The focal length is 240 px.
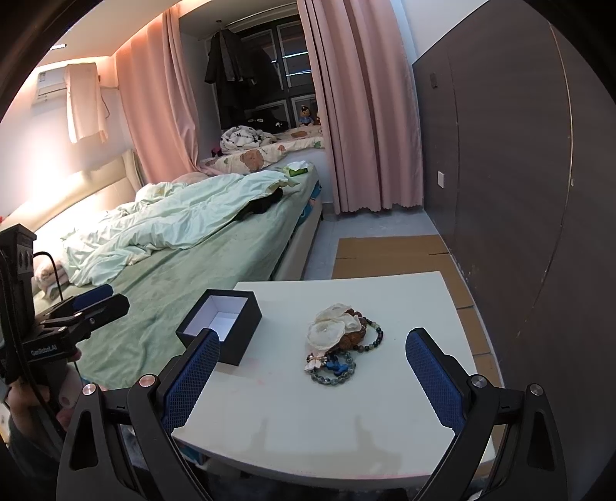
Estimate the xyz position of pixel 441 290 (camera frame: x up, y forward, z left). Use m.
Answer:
(-0.044, 0.376, -0.232)

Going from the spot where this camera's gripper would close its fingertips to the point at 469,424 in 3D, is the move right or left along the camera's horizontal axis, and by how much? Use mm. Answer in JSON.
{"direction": "right", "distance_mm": 43}

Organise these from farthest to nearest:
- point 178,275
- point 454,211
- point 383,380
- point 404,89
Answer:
point 404,89 > point 454,211 > point 178,275 > point 383,380

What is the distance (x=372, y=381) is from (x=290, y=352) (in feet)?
0.429

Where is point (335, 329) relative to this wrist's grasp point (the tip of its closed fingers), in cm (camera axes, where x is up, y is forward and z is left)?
(-4.8, 17.7, -3.1)

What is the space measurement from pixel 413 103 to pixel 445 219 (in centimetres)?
84.4

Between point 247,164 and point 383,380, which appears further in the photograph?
point 247,164

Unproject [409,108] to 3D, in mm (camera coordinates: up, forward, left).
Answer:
(1068, 1253, -671)

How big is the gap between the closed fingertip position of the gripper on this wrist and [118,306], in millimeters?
154

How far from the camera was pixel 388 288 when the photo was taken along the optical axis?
1.361ft

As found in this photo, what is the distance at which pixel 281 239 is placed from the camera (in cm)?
84.4

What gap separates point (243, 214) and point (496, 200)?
940 mm

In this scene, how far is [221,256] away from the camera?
0.658 metres

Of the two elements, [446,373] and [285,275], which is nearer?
[446,373]

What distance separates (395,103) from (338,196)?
819 mm

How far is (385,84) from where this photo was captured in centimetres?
118.2

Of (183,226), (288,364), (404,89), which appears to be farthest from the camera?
(404,89)

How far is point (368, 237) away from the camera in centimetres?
149.4

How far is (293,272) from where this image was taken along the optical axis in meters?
0.967

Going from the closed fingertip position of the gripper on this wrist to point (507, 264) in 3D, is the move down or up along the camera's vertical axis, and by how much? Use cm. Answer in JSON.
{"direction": "up", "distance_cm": 3.8}

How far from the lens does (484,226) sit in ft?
2.436

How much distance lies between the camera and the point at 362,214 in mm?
1809

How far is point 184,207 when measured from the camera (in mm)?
1151

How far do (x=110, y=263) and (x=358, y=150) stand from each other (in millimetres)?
1603

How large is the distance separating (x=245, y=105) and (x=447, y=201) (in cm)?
221.6

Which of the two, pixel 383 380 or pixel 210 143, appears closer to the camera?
pixel 383 380

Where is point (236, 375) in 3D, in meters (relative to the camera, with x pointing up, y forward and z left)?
(-0.164, 0.313, 0.111)
